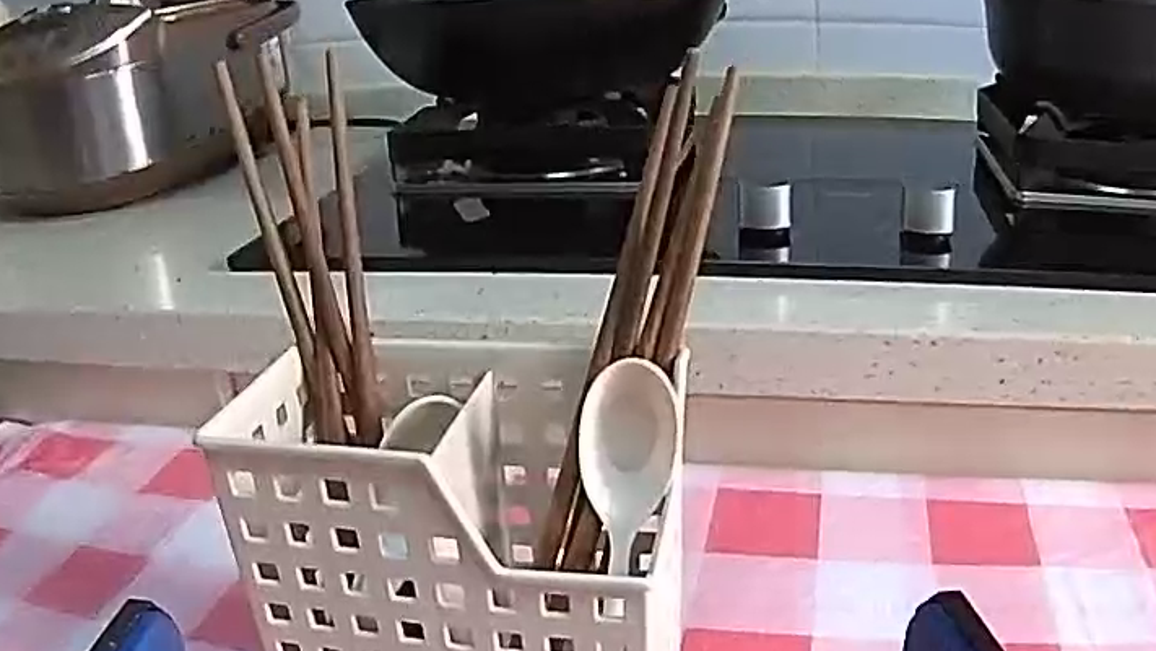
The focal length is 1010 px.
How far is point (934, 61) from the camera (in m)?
0.972
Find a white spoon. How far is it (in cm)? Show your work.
Location: (633, 414)
Endpoints: (578, 465), (678, 465)
Size in pixels = 678 - 578 = 100 px
True size ~ 3.4 cm
Depth = focal length * true size / size in pixels = 1010 * 3.4 / 100 = 34.3 cm
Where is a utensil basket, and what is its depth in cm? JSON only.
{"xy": [417, 642], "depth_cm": 32.7}
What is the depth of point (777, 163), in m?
0.780
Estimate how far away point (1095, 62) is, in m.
0.601
